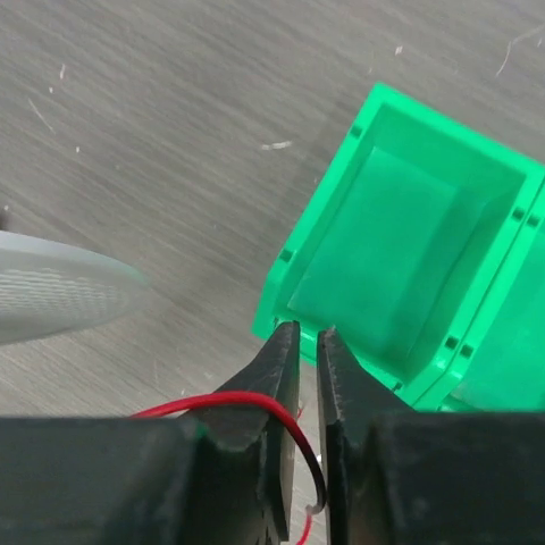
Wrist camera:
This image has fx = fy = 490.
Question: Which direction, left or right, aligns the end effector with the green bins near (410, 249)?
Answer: Looks like right.

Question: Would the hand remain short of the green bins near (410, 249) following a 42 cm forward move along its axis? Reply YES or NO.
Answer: NO.

